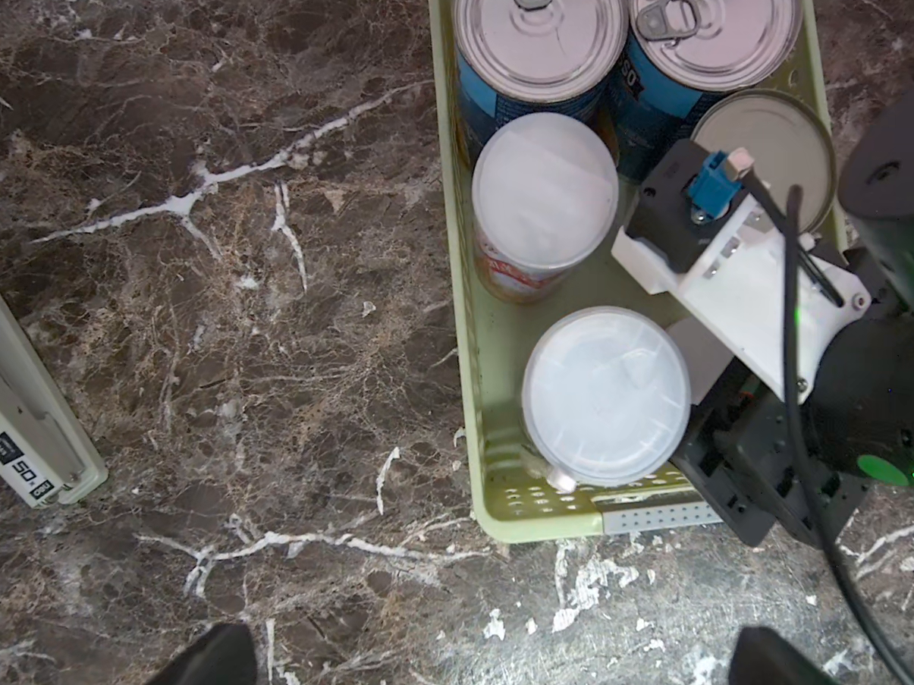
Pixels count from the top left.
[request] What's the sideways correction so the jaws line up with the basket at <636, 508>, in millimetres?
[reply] 74 mm to the right
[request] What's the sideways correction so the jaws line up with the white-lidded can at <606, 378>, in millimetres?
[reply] 46 mm to the right
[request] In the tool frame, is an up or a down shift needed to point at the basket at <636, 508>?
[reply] down
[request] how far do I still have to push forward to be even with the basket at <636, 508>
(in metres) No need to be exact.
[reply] approx. 0.14 m
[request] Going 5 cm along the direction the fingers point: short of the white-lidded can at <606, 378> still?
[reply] yes
